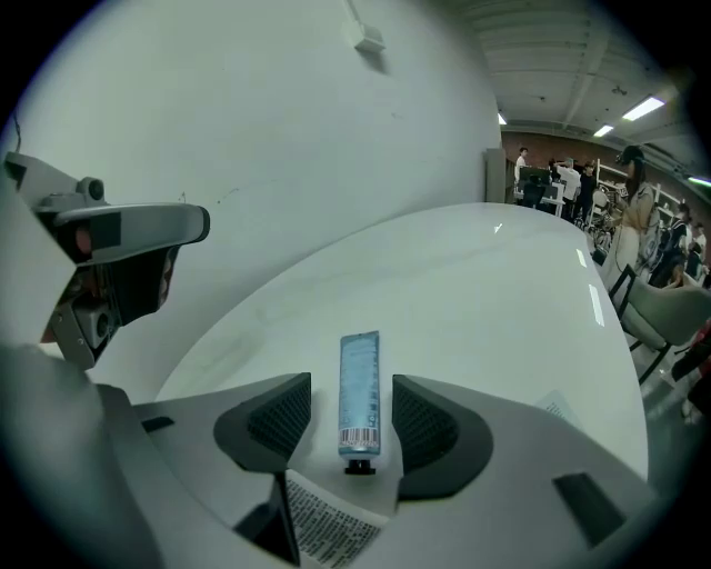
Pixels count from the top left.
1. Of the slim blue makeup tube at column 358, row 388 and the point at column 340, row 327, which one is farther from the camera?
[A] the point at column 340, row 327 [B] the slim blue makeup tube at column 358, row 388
A
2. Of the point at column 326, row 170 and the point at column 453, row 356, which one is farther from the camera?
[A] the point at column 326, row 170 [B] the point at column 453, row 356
A
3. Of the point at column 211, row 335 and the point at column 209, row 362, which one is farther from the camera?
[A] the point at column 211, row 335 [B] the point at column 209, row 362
A
